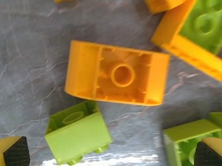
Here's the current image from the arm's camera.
[INFO] camera range to the small green brick at pixel (77, 135) (meters): 0.126
[INFO] fingertip-to-upturned orange brick at pixel (118, 74) displacement (meters; use signs: + is right and down and forward): [+0.004, -0.003, +0.055]
[INFO] side shift to align with the small green brick at pixel (77, 135) (meters; positive means right): -0.018
